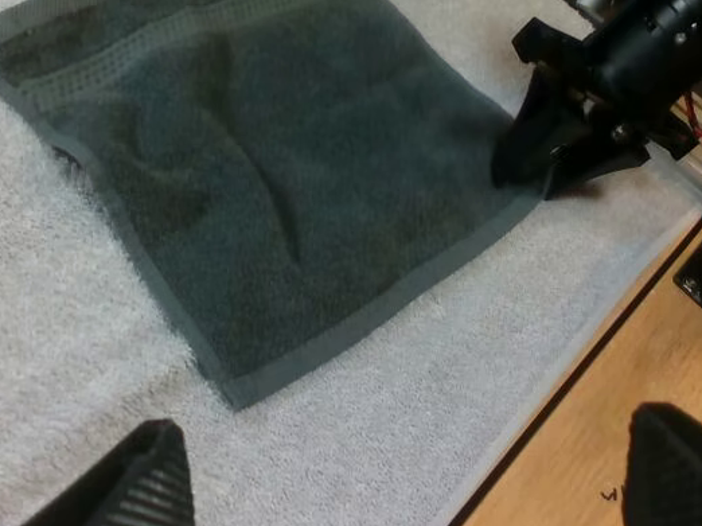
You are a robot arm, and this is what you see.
What's the range from the camera to pixel x=683, y=2 (m)? No need to be exact. Format: JSON
Answer: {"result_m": 0.42}
What's the range from the camera to pixel x=535, y=148 (m)? No need to be exact. Format: JSON
Answer: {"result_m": 0.49}
What's the range from the camera to pixel x=105, y=409 (m)? No need to be exact. Format: JSON
Answer: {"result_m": 0.37}
What's the range from the camera to pixel x=215, y=343 (m)? No need to be exact. Format: JSON
Answer: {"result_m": 0.40}
What's the range from the camera to pixel x=4, y=66 (m)? No need to be exact. Format: JSON
Answer: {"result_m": 0.45}
What's the range from the camera to pixel x=279, y=93 (m)? No need to be exact. Format: JSON
Answer: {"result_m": 0.50}
